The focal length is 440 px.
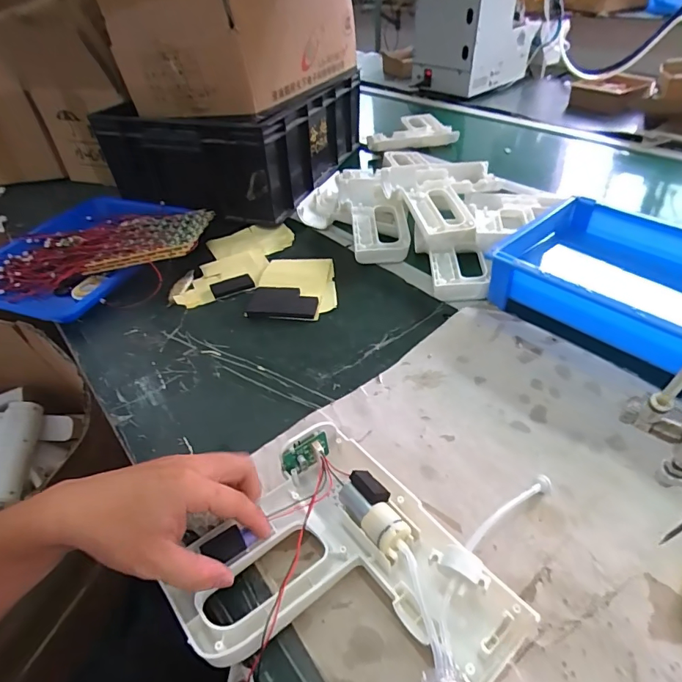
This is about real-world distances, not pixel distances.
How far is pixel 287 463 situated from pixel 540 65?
173.7 cm

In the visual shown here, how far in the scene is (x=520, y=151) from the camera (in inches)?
52.10

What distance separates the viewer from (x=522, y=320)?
1.809ft

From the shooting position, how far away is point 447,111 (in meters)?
1.310

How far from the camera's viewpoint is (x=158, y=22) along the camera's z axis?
0.697 meters

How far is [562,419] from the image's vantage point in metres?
0.436

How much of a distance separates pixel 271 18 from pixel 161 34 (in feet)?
0.612

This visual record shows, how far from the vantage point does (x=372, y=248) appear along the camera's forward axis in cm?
65.9

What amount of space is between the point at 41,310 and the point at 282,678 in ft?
1.848

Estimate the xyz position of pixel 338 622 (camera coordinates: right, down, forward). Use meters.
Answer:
(-0.002, 0.200, 0.314)

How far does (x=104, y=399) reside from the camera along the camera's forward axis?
19.49 inches

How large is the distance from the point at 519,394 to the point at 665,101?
110.4 centimetres

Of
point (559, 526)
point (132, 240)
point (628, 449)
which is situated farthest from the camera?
point (132, 240)

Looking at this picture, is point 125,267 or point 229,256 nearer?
point 125,267

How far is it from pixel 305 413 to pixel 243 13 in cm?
61.4

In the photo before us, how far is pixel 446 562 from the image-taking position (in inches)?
11.80

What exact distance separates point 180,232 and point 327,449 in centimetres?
47.7

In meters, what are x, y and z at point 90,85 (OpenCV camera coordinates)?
(-0.489, -0.499, 0.860)

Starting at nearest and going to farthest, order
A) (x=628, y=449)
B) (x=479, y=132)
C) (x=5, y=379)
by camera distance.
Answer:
1. (x=628, y=449)
2. (x=5, y=379)
3. (x=479, y=132)

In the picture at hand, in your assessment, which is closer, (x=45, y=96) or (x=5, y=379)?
(x=45, y=96)

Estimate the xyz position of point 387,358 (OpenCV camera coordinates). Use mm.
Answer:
(55, 21, 522)

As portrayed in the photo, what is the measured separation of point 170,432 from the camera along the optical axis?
0.456 metres

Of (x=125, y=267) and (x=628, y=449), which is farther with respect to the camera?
(x=125, y=267)
